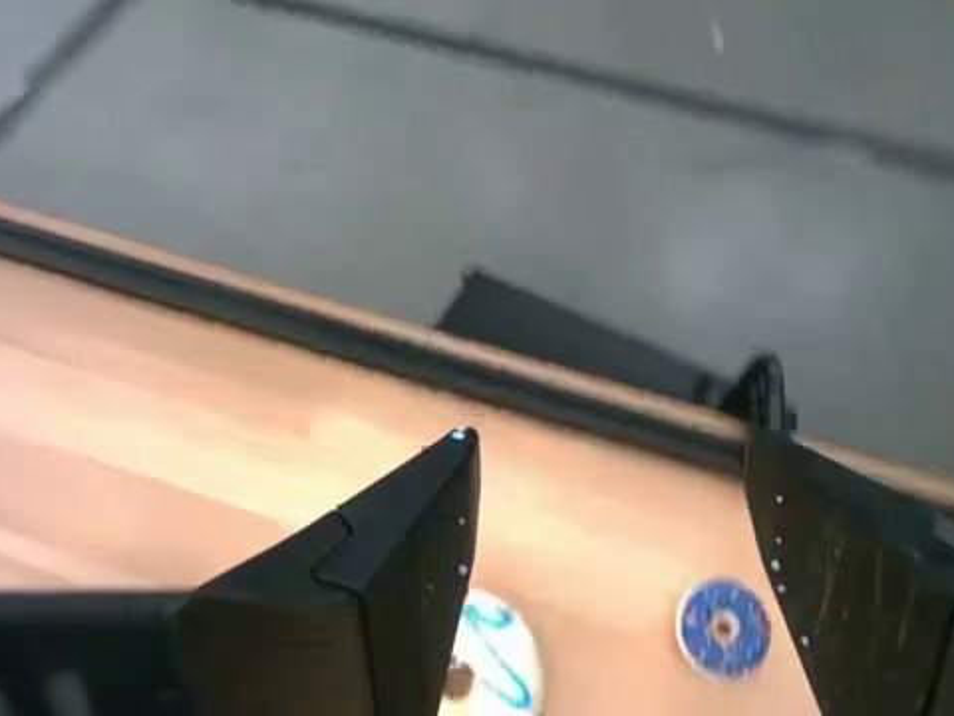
How far must the fingertips go to be at the tiny blue donut (centimeters)?
Close to 27.0 cm.
